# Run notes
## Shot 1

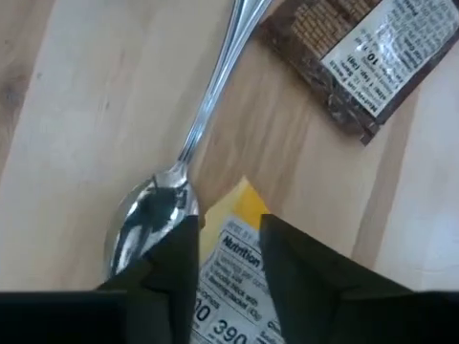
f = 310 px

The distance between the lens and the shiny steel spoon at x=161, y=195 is 129 millimeters.
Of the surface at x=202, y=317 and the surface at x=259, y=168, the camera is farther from the surface at x=259, y=168.
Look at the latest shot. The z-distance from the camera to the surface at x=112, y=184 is 143 millimeters.
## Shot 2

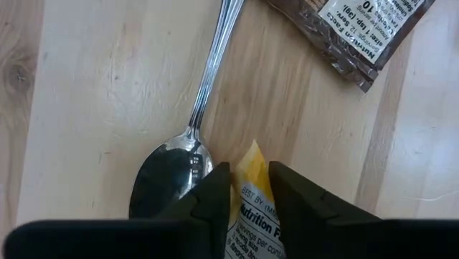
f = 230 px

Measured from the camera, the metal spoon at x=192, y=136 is 114 millimeters away.
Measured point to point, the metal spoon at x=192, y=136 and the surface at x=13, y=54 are 90 millimeters apart.
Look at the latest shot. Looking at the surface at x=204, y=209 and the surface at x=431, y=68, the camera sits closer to the surface at x=204, y=209.
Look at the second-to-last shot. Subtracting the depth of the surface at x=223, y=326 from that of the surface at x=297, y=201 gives 53 millimeters.
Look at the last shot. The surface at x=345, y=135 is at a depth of 130 millimeters.
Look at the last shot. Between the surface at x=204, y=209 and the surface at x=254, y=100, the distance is 72 millimeters.
